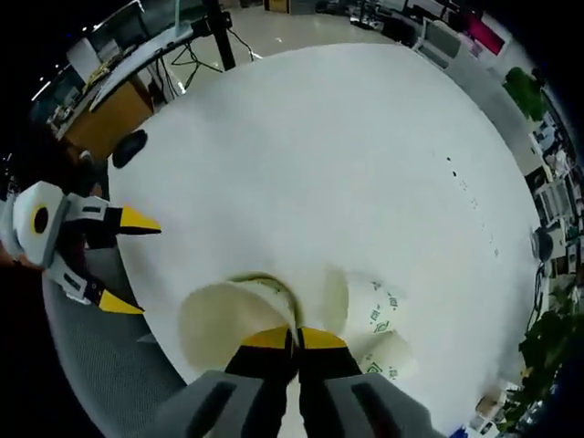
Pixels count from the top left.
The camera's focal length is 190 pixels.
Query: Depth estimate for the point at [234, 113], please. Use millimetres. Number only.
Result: 284
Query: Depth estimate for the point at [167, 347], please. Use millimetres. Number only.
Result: 205
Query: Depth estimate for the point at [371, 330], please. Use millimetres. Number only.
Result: 166
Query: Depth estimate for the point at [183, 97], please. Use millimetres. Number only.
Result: 304
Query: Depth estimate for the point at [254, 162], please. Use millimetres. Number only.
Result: 262
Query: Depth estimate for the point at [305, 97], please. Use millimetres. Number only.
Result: 293
